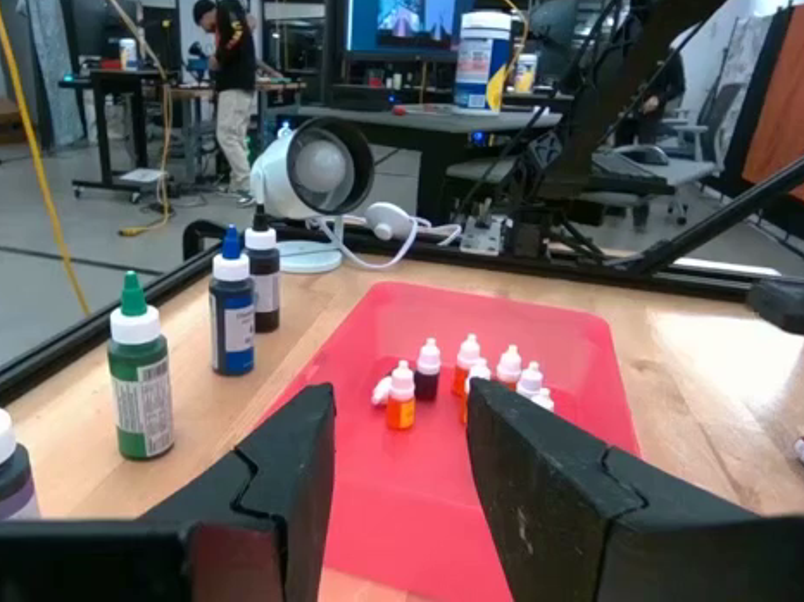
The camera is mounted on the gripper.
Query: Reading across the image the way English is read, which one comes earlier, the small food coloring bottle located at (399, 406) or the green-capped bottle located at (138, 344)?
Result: the green-capped bottle
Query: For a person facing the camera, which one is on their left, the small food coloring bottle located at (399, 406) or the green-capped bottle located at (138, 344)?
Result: the small food coloring bottle
